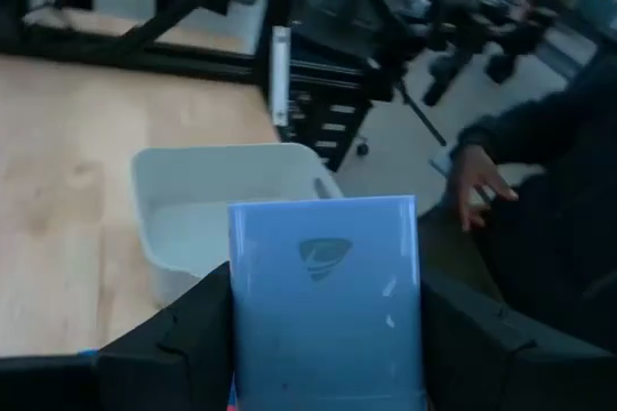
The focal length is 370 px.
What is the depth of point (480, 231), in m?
0.73
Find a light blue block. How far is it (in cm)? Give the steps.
Pixel: (325, 252)
Endpoints: (235, 310), (419, 303)
Span in the image = √((419 - 235)² + (310 - 303)²) = 184 px
True span ≈ 4.2 cm
Distance = focal length · true span / span in the image = 370 · 4.2 / 184 = 8.4 cm
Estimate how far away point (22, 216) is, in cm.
35.5
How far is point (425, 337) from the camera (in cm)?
8.7
